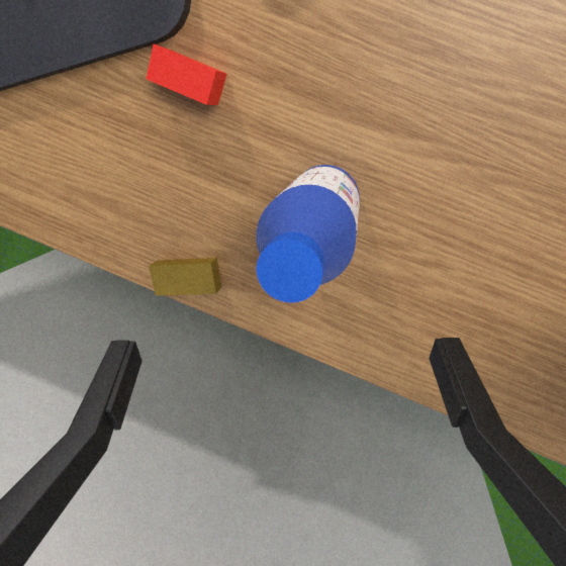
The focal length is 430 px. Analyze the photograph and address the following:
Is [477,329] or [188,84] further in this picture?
[477,329]

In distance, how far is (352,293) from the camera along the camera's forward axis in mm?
373

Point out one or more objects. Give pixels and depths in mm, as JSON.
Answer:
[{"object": "bottle", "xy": [313, 219], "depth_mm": 210}, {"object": "block", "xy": [185, 76], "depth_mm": 308}]

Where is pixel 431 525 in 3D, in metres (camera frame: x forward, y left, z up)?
(0.650, -0.226, -0.370)

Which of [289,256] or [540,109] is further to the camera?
[540,109]

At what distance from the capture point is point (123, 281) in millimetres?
942

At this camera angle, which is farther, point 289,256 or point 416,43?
point 416,43

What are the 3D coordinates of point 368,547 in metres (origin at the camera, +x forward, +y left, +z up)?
(0.579, -0.116, -0.360)

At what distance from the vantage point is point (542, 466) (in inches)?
3.76

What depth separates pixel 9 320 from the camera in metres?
0.713

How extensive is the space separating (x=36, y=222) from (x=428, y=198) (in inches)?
14.02

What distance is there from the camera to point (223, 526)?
1.750ft

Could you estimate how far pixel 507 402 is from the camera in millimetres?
384

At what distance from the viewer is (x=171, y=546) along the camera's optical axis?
0.490m

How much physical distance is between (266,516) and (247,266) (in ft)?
1.225

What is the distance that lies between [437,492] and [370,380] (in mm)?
443

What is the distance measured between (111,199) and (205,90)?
0.456ft

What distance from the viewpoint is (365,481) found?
68.0 cm
